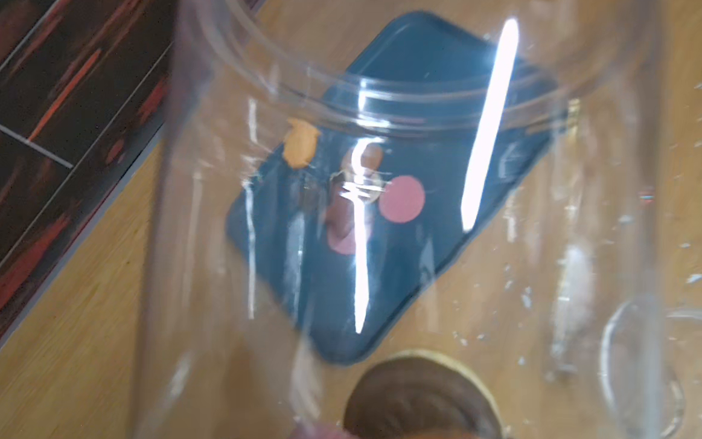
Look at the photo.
### Give me the depth of the jar wall near (632, 182). A rough figure will do. Tell me briefly.
Looks like 12 inches.

### Give me the depth of the surface at (180, 35). A rough figure will do. Tell me briefly.
Looks like 20 inches.

### Give me the depth of the surface at (687, 113). A rough figure will do. Tell me briefly.
Looks like 12 inches.

### Give me the depth of the surface at (153, 114). A rough figure will do. Tell me briefly.
Looks like 21 inches.

